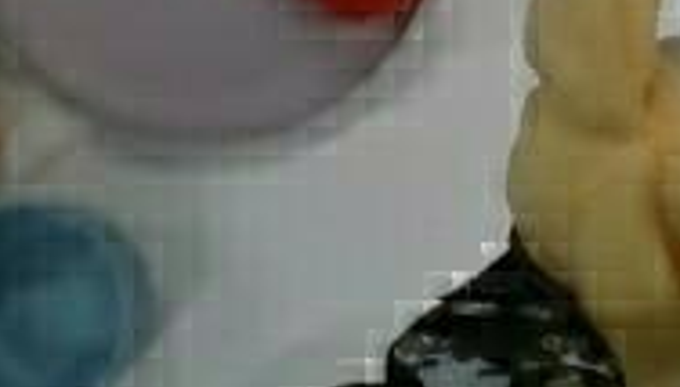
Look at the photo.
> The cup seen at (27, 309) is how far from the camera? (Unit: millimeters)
The cup seen at (27, 309) sits about 559 millimeters away.
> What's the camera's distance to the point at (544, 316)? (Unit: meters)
0.137 meters.
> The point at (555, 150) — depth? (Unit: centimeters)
15.8 centimeters or so.
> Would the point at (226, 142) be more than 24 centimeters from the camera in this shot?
Yep
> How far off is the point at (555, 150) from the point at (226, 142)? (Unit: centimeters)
About 40.6 centimeters apart.
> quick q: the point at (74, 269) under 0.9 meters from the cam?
Yep
